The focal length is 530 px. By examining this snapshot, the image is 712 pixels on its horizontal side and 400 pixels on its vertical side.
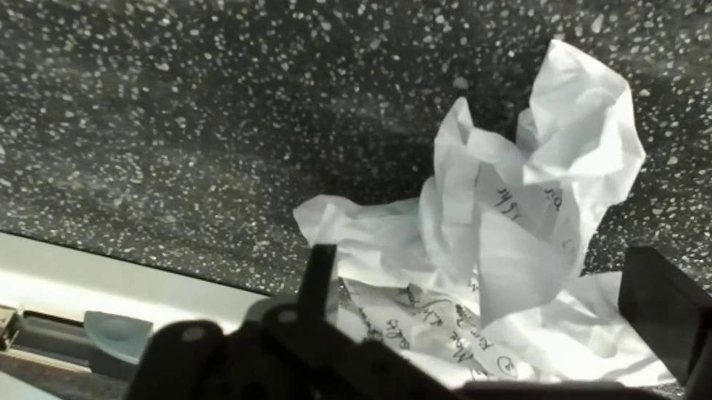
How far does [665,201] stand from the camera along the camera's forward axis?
0.194 meters

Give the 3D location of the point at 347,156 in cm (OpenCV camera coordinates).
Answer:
(-0.3, -1.6, 19.7)

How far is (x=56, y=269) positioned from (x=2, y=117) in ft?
0.255

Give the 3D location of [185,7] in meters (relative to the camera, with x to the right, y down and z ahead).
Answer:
(-0.051, -0.057, 0.160)

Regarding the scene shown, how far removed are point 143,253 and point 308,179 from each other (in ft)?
0.323

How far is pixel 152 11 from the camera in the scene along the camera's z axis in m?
0.162

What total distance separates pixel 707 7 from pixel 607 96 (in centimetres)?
3.4

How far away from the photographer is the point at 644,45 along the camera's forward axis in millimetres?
151

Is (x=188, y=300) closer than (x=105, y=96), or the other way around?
(x=105, y=96)

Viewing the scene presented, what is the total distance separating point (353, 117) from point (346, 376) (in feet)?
0.363

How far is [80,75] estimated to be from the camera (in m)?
0.182

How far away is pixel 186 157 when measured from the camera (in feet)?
0.674

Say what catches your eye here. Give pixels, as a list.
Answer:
- crumpled paper [523, 237]

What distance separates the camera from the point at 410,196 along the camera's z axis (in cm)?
21.0

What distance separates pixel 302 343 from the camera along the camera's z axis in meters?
0.107

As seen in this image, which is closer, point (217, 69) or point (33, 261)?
point (217, 69)

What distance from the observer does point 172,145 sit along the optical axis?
7.94 inches

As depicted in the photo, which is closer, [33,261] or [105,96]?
[105,96]
